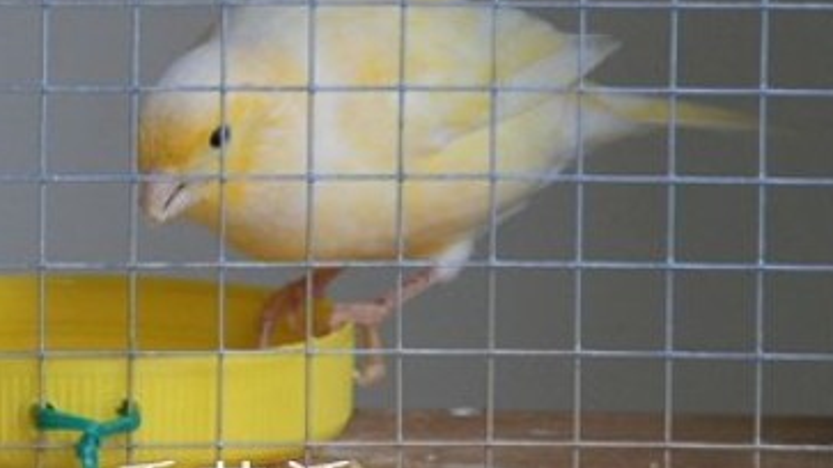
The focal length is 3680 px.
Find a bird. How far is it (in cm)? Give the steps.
Position in the image: (375, 129)
Edges: (136, 166), (751, 120)
Apparent size = √((751 - 136)² + (166 - 120)²) = 617 px
Real size ≈ 11.3 cm
Distance = focal length × real size / apparent size = 3680 × 11.3 / 617 = 67.4 cm
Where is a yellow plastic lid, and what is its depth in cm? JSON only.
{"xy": [69, 363], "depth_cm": 60.0}
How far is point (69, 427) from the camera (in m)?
0.596
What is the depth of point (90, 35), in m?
0.889
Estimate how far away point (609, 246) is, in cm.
85.3
